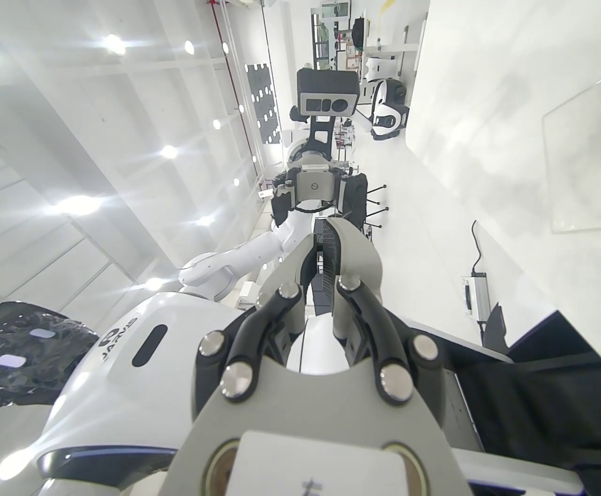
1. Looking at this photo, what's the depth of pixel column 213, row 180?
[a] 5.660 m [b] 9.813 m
[a]
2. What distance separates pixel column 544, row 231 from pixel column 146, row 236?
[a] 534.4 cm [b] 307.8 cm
[a]
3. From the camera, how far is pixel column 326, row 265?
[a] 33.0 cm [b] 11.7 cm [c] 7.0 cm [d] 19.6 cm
[b]
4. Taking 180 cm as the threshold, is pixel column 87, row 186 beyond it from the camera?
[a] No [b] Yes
[b]
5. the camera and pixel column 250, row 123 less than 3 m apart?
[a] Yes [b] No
[b]
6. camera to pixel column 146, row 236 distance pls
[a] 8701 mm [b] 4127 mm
[b]
